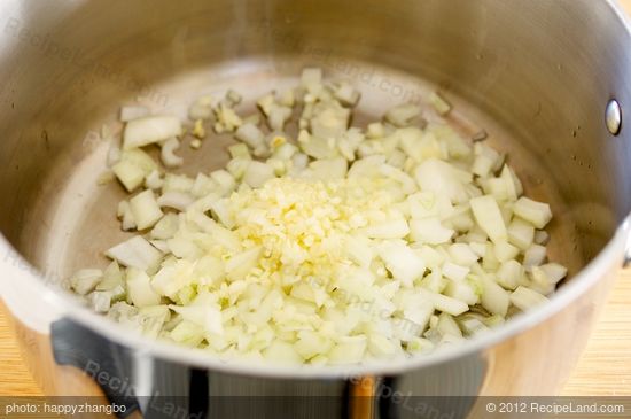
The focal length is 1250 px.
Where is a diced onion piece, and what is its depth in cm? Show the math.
Position in the image: (150, 131)
Edge pixels: (123, 138), (180, 123)
Apparent size = √((180 − 123)² + (138 − 123)²) = 59 px
Physical size ≈ 2.1 cm
Distance = focal length × physical size ÷ apparent size = 1250 × 2.1 ÷ 59 = 44.5 cm
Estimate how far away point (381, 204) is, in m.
0.402
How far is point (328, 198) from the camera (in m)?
0.399
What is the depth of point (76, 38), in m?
0.425
